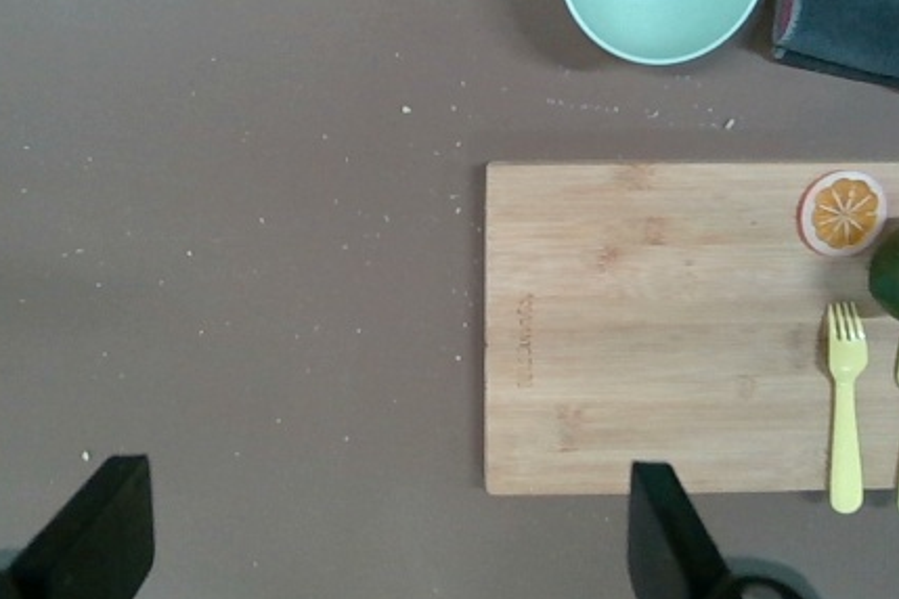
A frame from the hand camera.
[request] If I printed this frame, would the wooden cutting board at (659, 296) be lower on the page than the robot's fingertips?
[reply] no
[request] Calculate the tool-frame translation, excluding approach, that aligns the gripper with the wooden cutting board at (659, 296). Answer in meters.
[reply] right 0.153 m and down 0.058 m
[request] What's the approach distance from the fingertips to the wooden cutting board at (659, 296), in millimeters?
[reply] around 371 mm
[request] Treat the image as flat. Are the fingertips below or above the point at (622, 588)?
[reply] above
